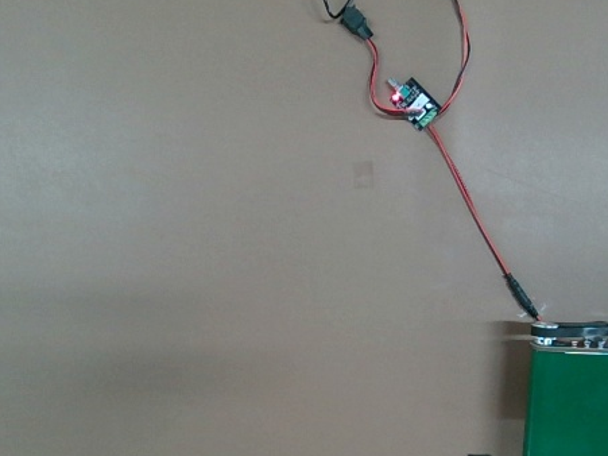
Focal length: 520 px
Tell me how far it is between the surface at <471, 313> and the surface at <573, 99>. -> 10.6 inches.
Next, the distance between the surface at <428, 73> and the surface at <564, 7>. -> 6.6 inches.
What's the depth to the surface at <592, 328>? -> 20.7 inches.
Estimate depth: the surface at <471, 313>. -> 23.0 inches.
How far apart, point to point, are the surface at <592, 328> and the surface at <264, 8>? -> 19.5 inches.
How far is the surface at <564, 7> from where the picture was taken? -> 22.7 inches.
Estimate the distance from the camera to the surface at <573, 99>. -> 22.7 inches.
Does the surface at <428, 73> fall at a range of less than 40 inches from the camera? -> Yes.
